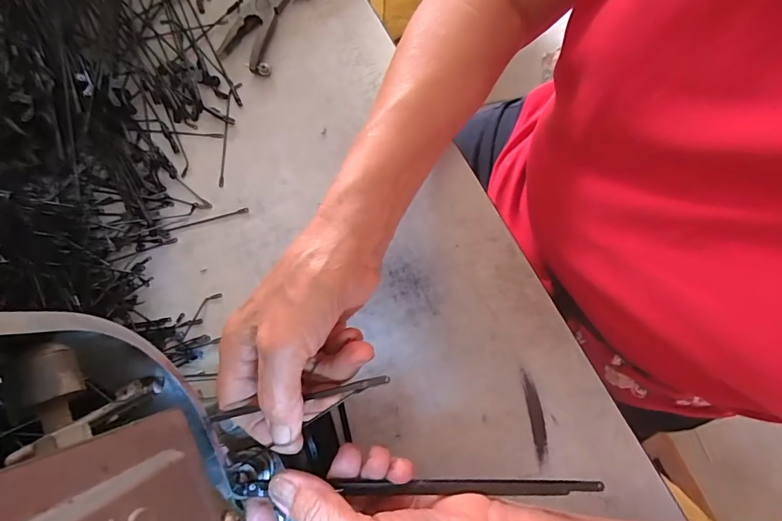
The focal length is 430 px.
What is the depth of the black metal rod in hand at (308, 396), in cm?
22.7
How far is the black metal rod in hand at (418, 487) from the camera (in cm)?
21.8
